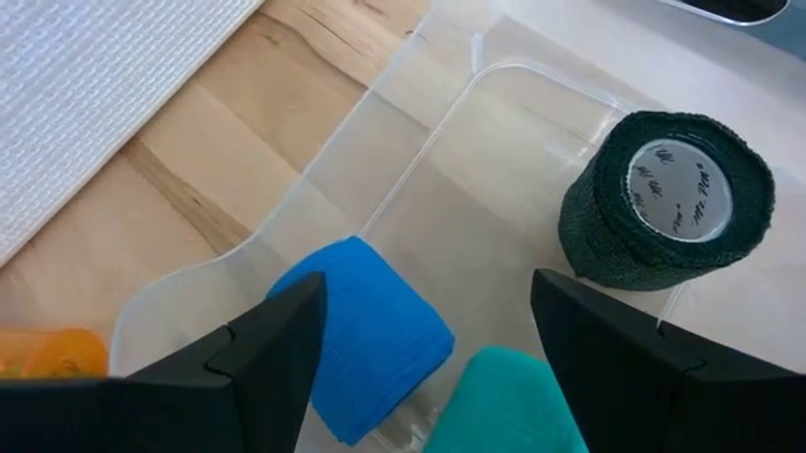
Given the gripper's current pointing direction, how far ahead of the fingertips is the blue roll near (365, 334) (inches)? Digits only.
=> 0.9
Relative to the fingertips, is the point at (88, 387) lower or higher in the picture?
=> Lower
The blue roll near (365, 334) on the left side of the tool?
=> Yes
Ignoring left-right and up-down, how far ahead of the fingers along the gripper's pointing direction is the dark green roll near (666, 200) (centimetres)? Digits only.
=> 2.5
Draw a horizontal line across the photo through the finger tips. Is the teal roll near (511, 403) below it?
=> Yes
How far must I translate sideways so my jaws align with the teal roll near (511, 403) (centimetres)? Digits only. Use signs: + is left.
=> -2.4
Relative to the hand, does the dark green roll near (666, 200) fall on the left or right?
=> right
